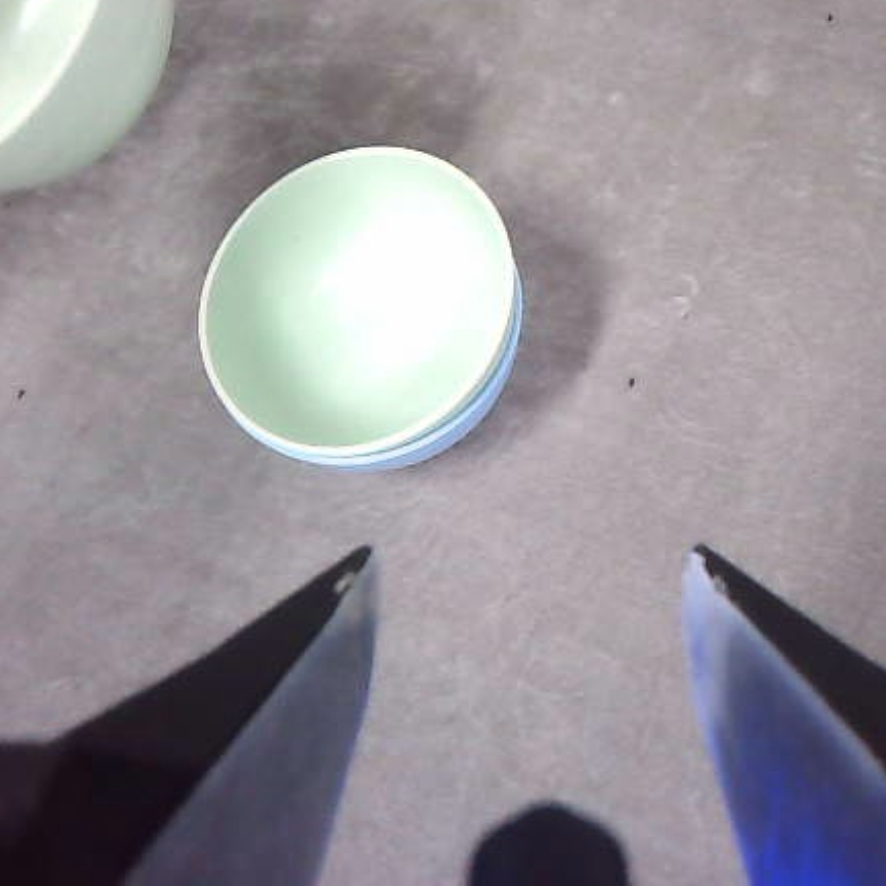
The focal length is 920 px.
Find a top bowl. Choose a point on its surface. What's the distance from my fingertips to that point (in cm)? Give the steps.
Where the fingertips would meet: at (533, 569), depth ≈ 13.4 cm
Top bowl: at (357, 303), depth ≈ 43.9 cm
Ahead = object depth - fingertip depth = 43.9 - 13.4 = 30.5 cm
Right of the fingertips ≈ -8.4 cm
Down from the fingertips ≈ -6.8 cm
Total distance = √(ahead² + right² + down²) = √(30.5² + (-8.4)² + (-6.8)²) = 32.4 cm
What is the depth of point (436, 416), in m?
0.354
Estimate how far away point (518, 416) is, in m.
0.421
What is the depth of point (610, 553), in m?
0.390
